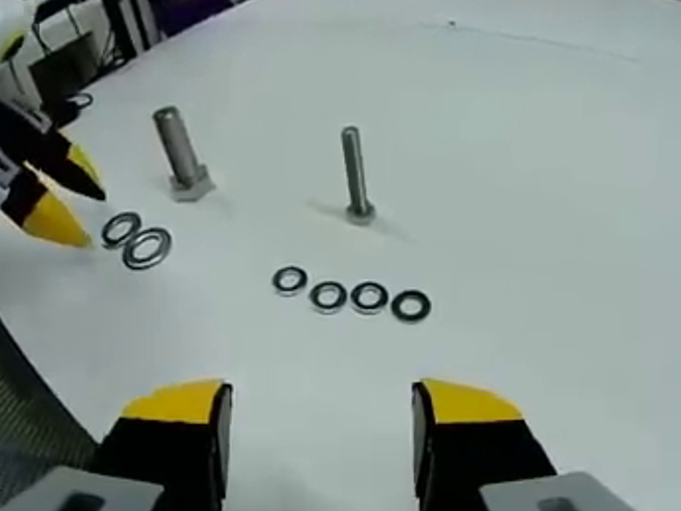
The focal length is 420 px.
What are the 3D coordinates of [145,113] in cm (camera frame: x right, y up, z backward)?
(-21.9, 15.6, -41.4)

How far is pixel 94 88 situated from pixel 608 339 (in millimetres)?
696

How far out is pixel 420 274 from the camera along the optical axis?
219mm

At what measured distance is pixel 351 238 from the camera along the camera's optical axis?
0.244 m

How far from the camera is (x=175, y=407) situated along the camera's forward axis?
9.4 centimetres

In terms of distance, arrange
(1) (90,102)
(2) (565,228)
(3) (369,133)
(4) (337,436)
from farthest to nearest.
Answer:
(1) (90,102) → (3) (369,133) → (2) (565,228) → (4) (337,436)

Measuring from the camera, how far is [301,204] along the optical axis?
0.888ft

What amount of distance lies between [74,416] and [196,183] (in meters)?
0.180

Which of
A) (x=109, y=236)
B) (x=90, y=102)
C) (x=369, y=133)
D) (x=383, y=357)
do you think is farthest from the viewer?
(x=90, y=102)

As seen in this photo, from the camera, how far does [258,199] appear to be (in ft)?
0.919

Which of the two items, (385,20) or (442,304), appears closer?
(442,304)

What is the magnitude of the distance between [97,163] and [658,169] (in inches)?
19.49

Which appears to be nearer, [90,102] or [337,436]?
[337,436]

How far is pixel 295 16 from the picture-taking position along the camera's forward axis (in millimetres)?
604

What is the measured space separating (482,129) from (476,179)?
65 mm

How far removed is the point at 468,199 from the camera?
25.4 cm

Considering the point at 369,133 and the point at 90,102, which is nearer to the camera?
the point at 369,133

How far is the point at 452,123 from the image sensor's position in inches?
12.49

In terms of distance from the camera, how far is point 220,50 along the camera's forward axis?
53.4 centimetres

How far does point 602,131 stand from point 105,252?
0.398 m

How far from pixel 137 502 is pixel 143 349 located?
6.39 inches

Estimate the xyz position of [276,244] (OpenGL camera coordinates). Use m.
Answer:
(-0.038, 0.006, -0.248)

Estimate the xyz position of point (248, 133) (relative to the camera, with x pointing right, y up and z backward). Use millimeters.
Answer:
(-79, 105, -345)
